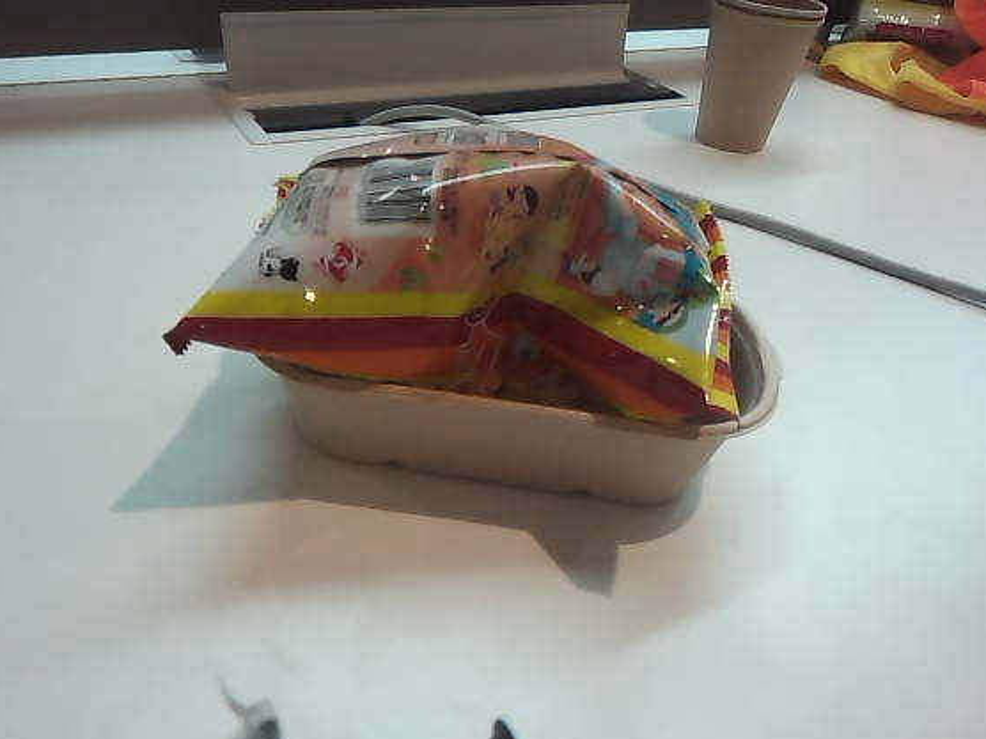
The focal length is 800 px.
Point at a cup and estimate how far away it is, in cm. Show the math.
Pixel: (758, 36)
Endpoints: (704, 67), (793, 78)
Size in pixels = √((793 - 704)² + (78 - 67)²) = 90 px
Physical size ≈ 6.3 cm
Depth = focal length × physical size / size in pixels = 800 × 6.3 / 90 = 56.0 cm
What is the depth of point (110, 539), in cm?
26.1
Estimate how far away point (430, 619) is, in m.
0.247
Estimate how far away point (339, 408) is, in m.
0.266
